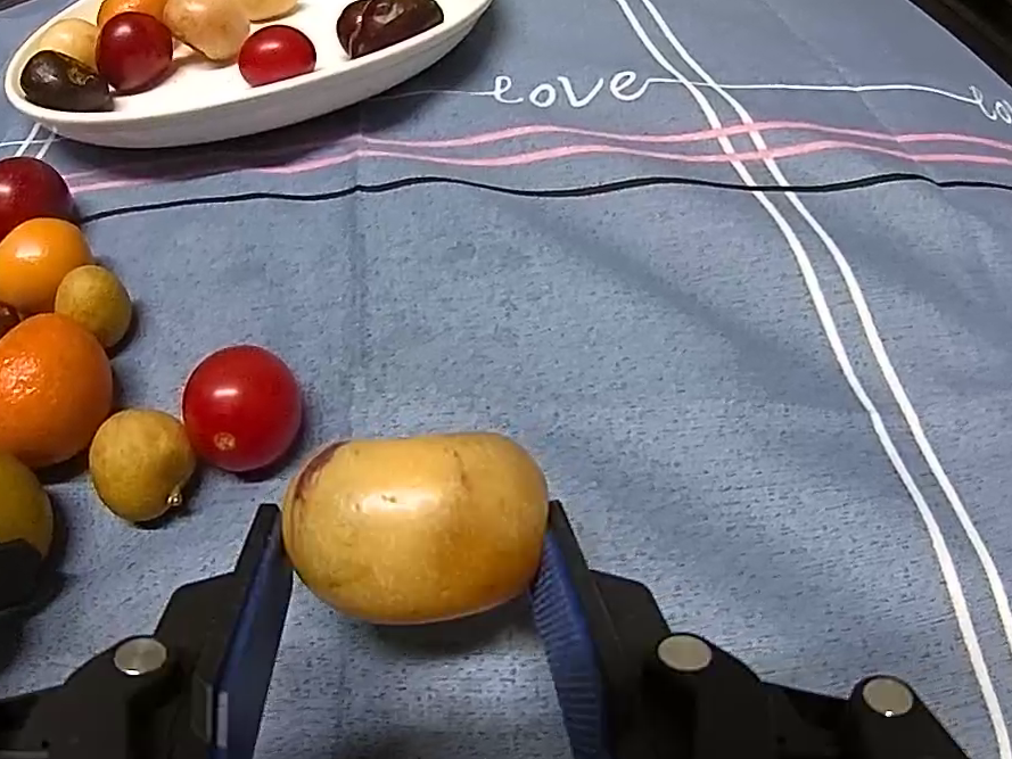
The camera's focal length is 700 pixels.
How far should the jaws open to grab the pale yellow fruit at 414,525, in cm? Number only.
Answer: 3.0
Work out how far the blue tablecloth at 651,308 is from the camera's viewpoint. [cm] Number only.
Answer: 19.3
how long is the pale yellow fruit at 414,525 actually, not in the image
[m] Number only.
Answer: 0.042
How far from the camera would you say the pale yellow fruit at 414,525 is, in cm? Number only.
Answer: 10.1
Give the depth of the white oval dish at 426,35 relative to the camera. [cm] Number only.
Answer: 25.4
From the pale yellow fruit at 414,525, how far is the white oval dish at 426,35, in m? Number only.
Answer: 0.213
